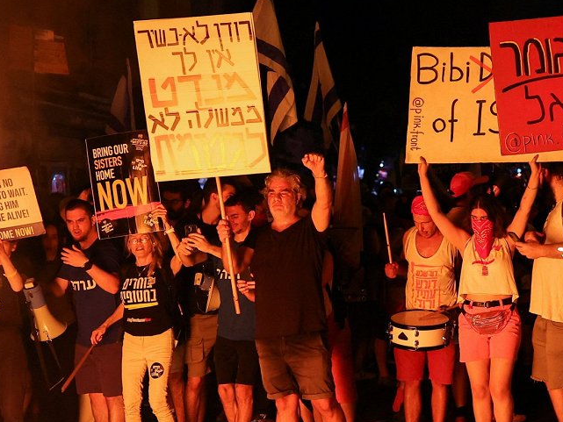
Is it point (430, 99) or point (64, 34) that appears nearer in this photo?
point (430, 99)

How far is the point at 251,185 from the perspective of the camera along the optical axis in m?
9.78

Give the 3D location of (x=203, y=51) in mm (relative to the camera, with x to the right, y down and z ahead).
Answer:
(-540, -1100, 7044)

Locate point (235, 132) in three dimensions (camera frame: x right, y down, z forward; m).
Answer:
(-0.32, -0.54, 7.03)

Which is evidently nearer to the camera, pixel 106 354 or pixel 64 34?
pixel 106 354

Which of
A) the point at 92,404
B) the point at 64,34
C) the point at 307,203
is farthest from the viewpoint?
the point at 64,34

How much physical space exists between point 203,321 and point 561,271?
278 centimetres

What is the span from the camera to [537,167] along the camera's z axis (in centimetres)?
702

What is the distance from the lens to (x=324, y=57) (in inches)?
406

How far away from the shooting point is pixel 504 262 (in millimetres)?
6884

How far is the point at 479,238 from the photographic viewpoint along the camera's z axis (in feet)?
22.7

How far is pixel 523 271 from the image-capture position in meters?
9.54

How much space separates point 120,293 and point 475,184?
2.85m

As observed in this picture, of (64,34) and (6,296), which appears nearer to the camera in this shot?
(6,296)

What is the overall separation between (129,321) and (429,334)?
2174 mm

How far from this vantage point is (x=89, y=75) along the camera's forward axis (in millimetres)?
20030

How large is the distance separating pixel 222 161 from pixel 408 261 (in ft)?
5.34

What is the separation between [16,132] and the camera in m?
14.0

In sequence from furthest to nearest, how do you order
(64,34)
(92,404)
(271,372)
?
(64,34) → (92,404) → (271,372)

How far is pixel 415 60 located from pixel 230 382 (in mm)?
2805

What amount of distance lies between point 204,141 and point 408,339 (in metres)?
2.03

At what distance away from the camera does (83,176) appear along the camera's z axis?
1918 cm

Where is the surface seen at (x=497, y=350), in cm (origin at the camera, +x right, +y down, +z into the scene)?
(144, 93, 684)
